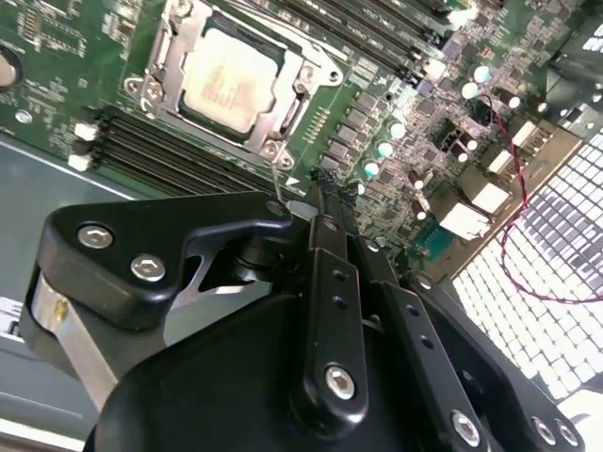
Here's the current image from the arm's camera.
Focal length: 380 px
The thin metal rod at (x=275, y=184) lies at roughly 8.2 inches from the camera.
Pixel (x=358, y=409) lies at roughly 2.4 inches from the camera.
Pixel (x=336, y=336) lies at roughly 2.8 inches from the camera.
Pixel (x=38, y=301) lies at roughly 3.0 inches from the camera.
